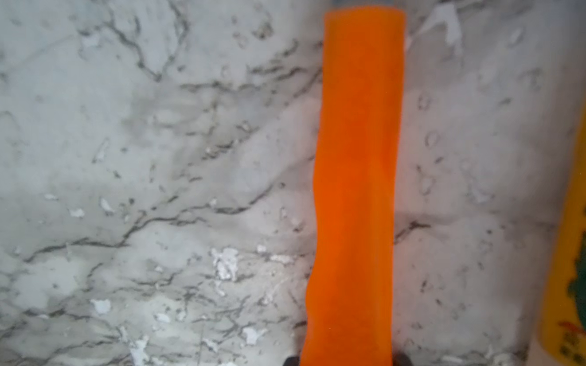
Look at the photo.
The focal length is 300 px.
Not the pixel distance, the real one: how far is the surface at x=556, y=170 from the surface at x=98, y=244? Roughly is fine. The distance separating the surface at x=556, y=170 and the surface at x=98, y=244 is roughly 13 cm.
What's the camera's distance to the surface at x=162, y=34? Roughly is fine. The surface at x=162, y=34 has a depth from the camera of 7 cm.
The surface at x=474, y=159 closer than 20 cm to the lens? Yep
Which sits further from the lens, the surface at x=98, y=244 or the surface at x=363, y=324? Comparing the surface at x=363, y=324 with the surface at x=98, y=244, the object at greater depth is the surface at x=98, y=244.
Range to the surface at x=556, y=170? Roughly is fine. From where the picture was taken, the surface at x=556, y=170 is about 6 cm away.
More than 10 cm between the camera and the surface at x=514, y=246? Nope
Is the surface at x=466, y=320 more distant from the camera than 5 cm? Yep
